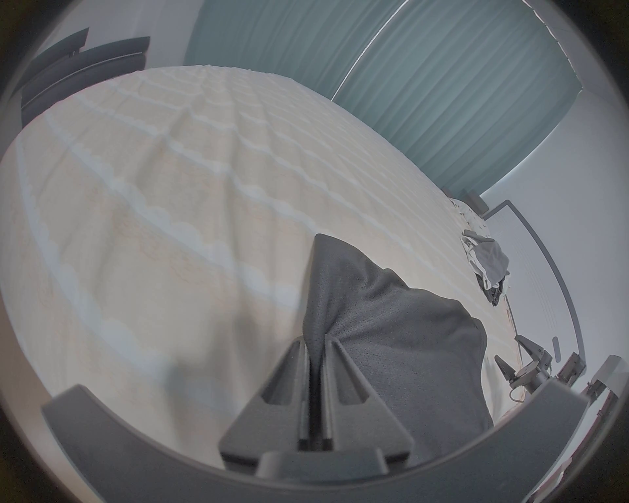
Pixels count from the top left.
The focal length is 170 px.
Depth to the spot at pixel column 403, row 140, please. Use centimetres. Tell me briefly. Depth: 121.1cm.
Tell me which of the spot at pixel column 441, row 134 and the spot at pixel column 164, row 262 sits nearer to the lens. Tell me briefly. The spot at pixel column 164, row 262, it seems.
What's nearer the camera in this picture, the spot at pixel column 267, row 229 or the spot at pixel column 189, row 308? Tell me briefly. It's the spot at pixel column 189, row 308.
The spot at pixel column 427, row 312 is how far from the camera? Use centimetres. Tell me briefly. Its depth is about 17.7cm.
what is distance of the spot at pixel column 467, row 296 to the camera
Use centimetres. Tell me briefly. 31.6cm or so.
